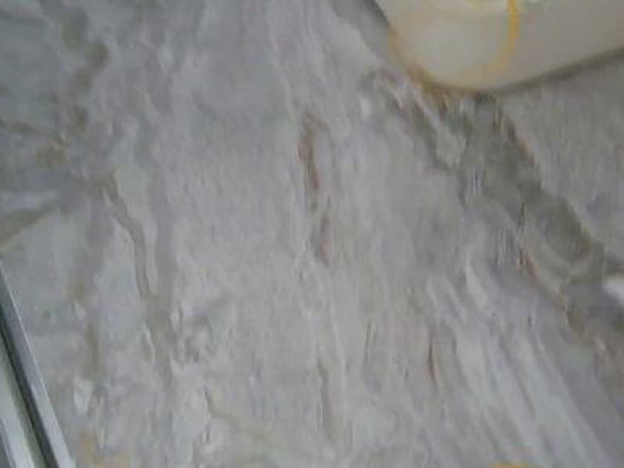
[INFO] viewer distance to the surface at (x=41, y=222): 398 millimeters
[INFO] direct distance the surface at (x=41, y=222)–the surface at (x=247, y=389): 182 millimeters
[INFO] more distant: the surface at (x=79, y=124) or the surface at (x=207, y=337): the surface at (x=79, y=124)
